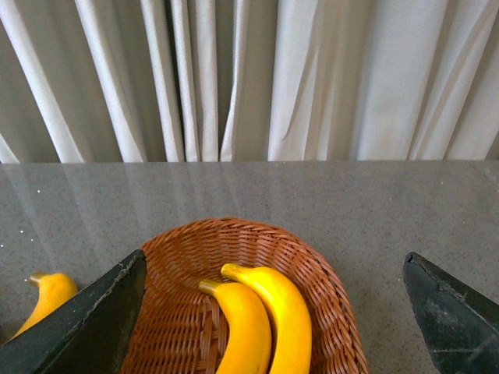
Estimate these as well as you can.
Input: Give the lateral move that would center the gripper on the banana at x=246, y=356. Use meters.
Output: Left 0.01 m.
Input: Give the lateral move that would center the gripper on the brown basket at x=181, y=333. Use meters.
Output: Left 0.08 m.
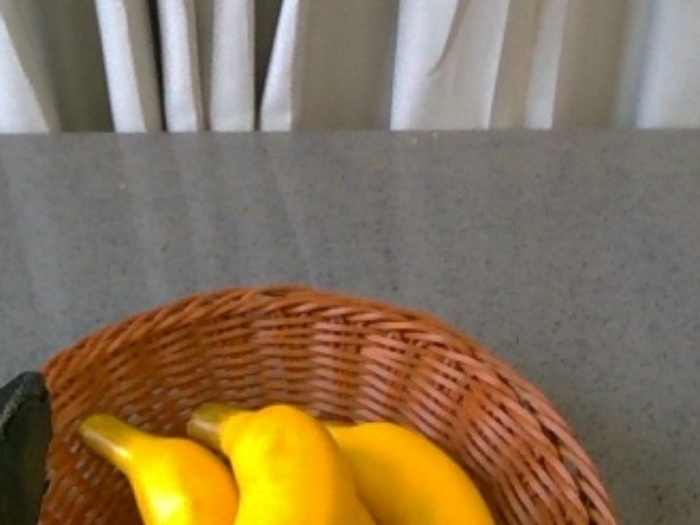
Input: Give the lateral move that would center the gripper on the banana at x=184, y=487. Use meters.
Output: Left 0.06 m.
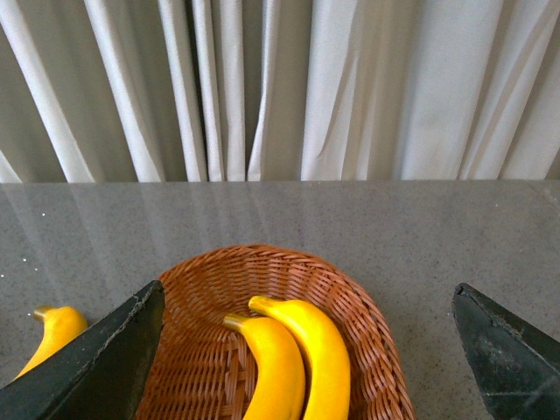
Input: Give the lateral move that would center the gripper on the brown basket at x=203, y=374. Use meters.
Output: Left 0.08 m.
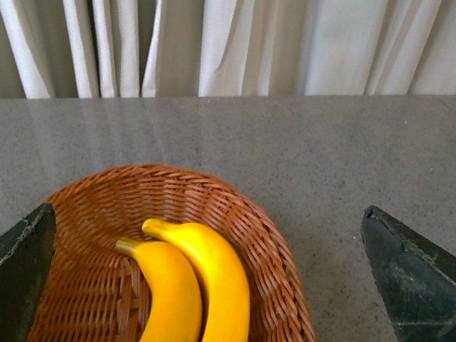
Input: Give the lateral move that would center the gripper on the brown basket at x=97, y=297. Use meters.
Output: Left 0.08 m.
